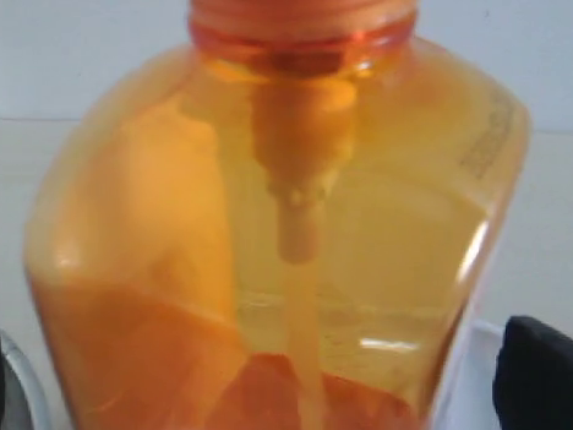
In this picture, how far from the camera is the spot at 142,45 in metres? 0.533 m.
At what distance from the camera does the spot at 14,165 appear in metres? 0.517 m from the camera.
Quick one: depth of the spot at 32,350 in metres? 0.343 m, roughly.
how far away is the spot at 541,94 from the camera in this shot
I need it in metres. Looks like 0.524 m.
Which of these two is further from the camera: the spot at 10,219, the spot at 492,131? Looks like the spot at 492,131.
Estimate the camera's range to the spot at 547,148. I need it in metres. I'd estimate 0.522 m.
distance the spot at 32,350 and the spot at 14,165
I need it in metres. Around 0.231 m, point to point.
